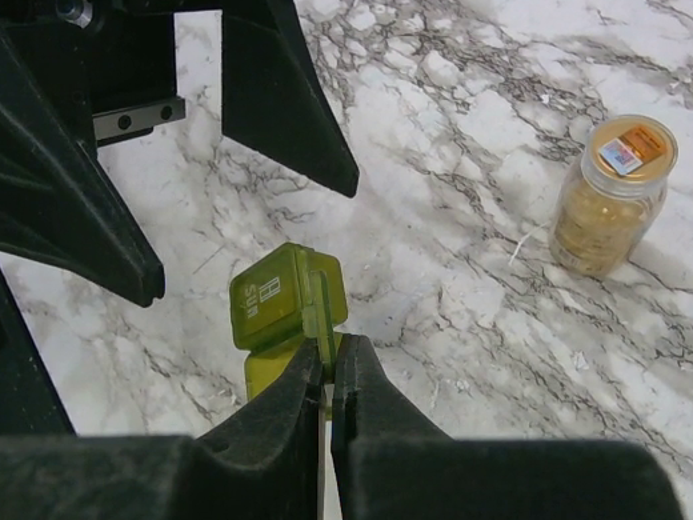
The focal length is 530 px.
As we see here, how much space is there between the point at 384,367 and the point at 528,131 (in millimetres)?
194

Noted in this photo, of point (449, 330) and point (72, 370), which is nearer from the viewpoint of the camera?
point (449, 330)

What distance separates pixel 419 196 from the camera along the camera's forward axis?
1.191 feet

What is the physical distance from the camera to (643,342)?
0.954ft

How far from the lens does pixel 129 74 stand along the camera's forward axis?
210mm

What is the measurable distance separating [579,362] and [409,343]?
9.8 centimetres

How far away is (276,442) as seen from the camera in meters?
0.074

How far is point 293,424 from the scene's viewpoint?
0.270 ft

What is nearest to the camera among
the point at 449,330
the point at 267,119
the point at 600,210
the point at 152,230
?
the point at 267,119

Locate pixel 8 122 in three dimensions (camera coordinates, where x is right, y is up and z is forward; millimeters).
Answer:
(-81, 33, 128)

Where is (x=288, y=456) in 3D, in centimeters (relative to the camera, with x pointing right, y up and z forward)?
(-0.7, -2.5, 6.5)

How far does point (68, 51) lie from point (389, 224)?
22.5cm

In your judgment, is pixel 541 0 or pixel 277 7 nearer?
pixel 277 7

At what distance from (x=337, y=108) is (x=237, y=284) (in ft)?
0.841

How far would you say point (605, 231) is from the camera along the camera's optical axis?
264 millimetres

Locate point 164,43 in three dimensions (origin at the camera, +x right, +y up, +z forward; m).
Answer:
(-0.073, 0.087, 0.216)

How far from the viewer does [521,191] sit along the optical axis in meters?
0.348

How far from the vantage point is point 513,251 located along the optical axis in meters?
0.331

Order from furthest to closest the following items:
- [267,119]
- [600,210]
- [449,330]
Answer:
[449,330], [600,210], [267,119]

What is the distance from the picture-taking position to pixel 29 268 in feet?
1.355

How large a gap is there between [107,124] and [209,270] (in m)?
0.182

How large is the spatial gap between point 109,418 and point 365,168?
243 millimetres

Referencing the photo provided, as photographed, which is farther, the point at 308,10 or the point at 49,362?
the point at 308,10
